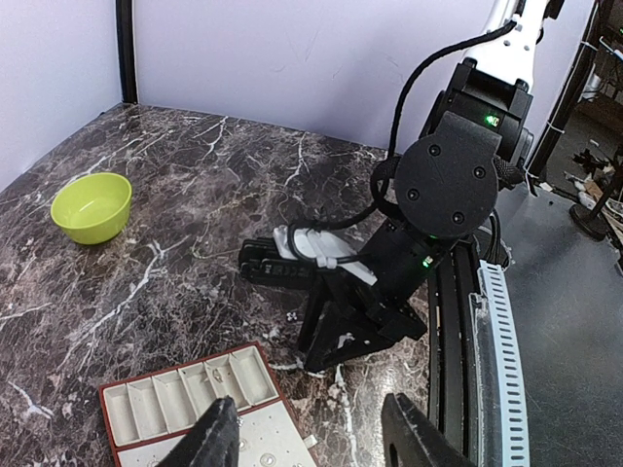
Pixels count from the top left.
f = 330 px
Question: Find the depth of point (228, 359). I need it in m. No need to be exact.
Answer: It's 0.28 meters away.

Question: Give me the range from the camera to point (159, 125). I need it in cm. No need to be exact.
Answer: Maybe 62 centimeters.

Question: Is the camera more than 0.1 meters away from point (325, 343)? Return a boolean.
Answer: true

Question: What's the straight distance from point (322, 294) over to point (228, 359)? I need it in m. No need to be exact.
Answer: It's about 0.11 meters.

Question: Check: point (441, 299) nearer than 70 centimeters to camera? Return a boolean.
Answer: true

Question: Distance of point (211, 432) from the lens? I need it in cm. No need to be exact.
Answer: The depth is 7 centimeters.

